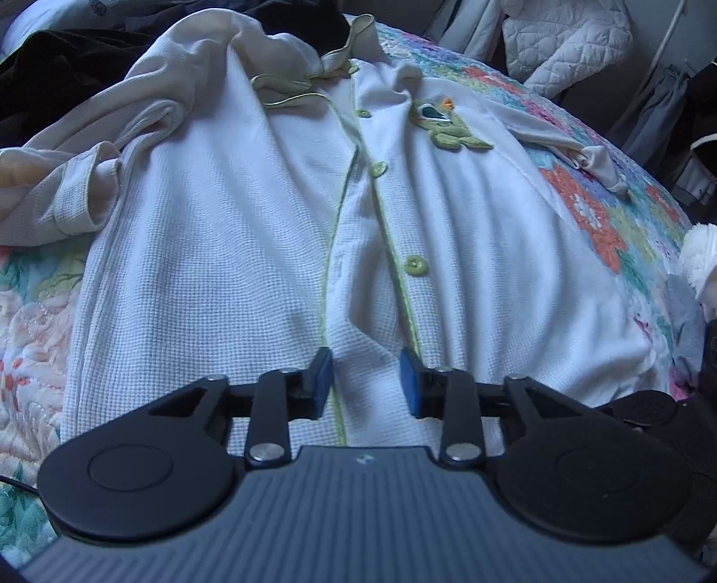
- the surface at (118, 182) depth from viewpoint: 20.5 centimeters
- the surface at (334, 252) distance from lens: 21.8 centimeters
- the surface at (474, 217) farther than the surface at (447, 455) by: 22.6 centimeters
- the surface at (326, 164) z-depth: 27.5 centimeters
